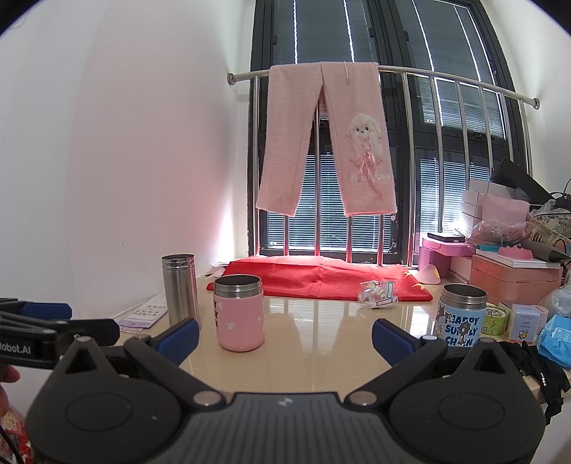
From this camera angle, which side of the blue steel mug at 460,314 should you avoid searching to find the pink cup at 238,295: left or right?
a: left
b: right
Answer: b
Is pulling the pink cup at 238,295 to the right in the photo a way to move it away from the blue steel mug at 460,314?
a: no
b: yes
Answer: a
